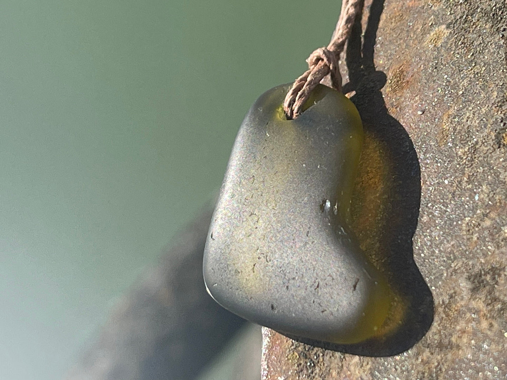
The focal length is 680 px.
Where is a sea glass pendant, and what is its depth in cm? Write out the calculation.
Pixel: (294, 224)
Opposite edges: (284, 86), (305, 336)
Size in the image = sqrt((305 - 284)**2 + (336 - 86)**2) = 251 px
Physical size ~ 2.6 cm
Depth = focal length * physical size / size in the image = 680 * 2.6 / 251 = 7.0 cm
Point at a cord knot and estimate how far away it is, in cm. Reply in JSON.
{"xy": [329, 62], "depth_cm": 7.7}
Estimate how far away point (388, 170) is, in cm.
7.4
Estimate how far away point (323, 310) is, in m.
0.067
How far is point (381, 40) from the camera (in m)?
0.081
